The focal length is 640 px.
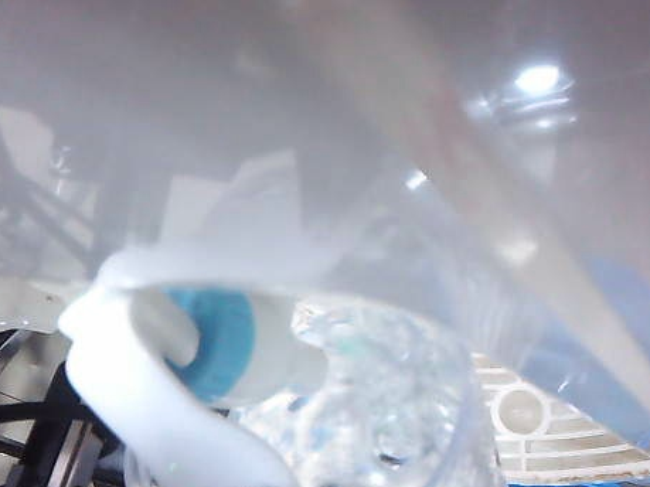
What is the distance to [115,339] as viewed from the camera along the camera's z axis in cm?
10.2

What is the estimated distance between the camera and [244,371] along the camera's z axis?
0.122 meters

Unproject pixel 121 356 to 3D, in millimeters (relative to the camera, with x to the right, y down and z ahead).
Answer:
(-32, 18, 101)

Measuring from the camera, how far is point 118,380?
10.0 cm

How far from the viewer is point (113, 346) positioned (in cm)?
10.1

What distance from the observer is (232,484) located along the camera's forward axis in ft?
0.321

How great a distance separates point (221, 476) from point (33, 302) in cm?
12.7

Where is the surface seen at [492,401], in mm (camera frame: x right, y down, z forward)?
(71, 67, 276)

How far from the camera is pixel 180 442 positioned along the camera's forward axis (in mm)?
100

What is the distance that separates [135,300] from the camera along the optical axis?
10.6cm

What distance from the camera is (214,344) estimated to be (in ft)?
0.386

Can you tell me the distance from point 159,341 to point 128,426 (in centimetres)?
1.5

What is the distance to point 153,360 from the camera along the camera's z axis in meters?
0.104

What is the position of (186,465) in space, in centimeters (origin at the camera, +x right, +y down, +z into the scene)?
(-2.1, 3.4, 9.9)
